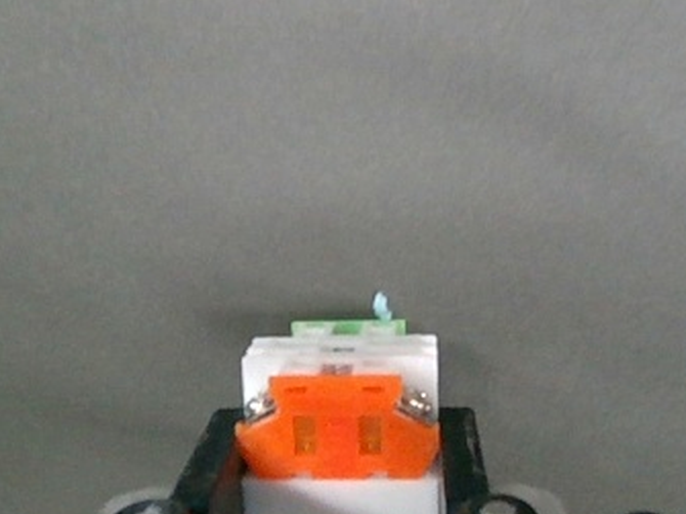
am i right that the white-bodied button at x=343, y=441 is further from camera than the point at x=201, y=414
No.
